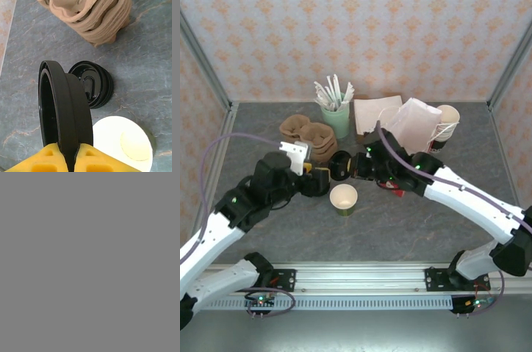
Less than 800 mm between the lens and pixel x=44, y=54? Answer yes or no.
yes

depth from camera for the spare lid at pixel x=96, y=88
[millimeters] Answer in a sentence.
It's roughly 322 mm from the lens.

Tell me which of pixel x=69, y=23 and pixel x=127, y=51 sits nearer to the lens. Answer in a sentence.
Pretty sure it's pixel x=69, y=23.

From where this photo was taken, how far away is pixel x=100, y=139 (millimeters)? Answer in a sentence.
I'd say 263 mm.

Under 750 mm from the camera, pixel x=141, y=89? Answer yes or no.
yes

